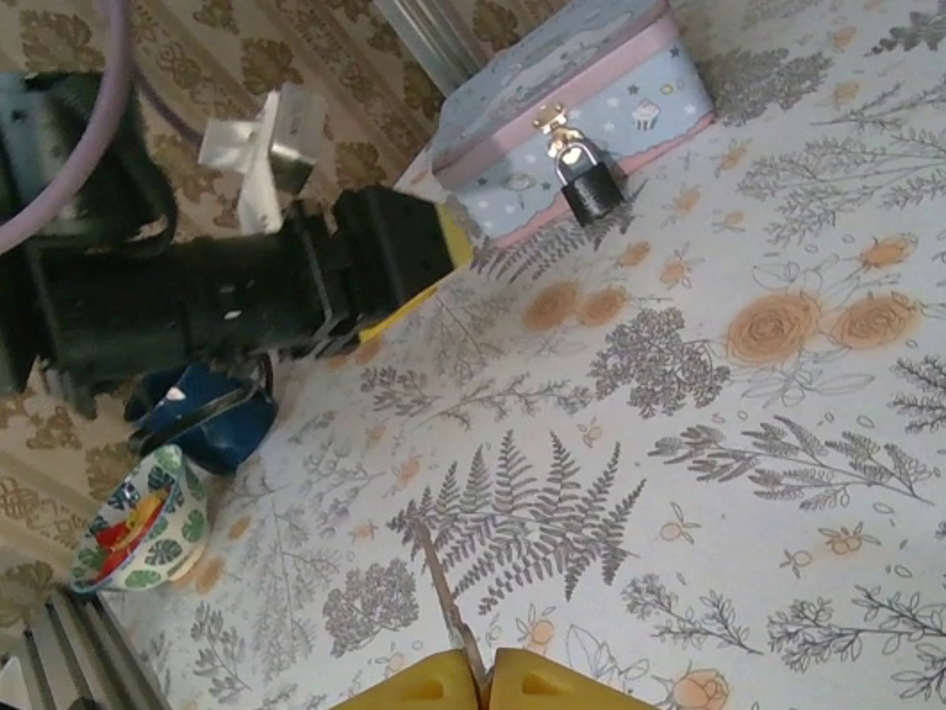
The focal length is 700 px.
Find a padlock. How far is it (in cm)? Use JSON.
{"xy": [593, 195], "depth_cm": 43.7}
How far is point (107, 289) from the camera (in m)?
0.286
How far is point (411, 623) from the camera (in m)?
0.339
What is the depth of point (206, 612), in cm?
46.6
